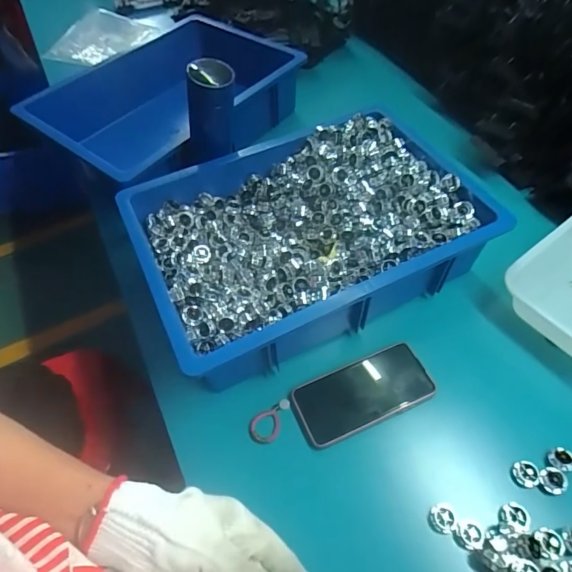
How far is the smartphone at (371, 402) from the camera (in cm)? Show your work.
Opposite edges: (297, 423), (422, 366)
True size parallel to the image plane ~ 16.9 cm
Apparent size = sqrt((422 - 297)**2 + (423 - 366)**2) = 137 px
Focal length ~ 420 px
Depth = focal length * true size / apparent size = 420 * 16.9 / 137 = 51.8 cm
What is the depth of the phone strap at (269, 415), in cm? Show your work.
Opposite edges: (284, 398), (264, 444)
True size parallel to the image plane ~ 6.0 cm
Apparent size = sqrt((284 - 264)**2 + (444 - 398)**2) = 50 px
Depth = focal length * true size / apparent size = 420 * 6.0 / 50 = 50.4 cm
